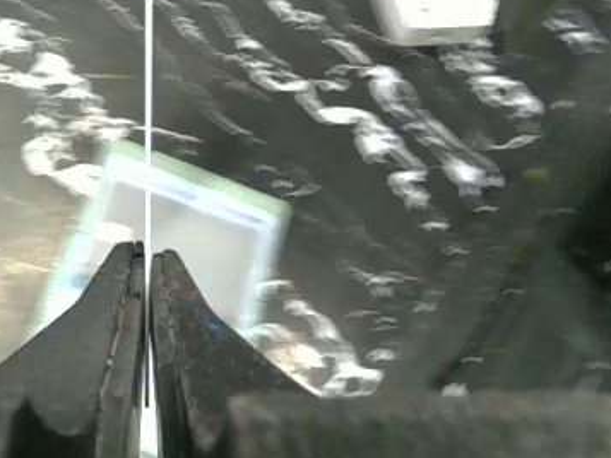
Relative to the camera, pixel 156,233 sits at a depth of 364 mm.
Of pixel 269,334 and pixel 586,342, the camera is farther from pixel 586,342.
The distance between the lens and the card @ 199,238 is 372 mm.
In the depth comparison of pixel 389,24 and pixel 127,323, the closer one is pixel 127,323.
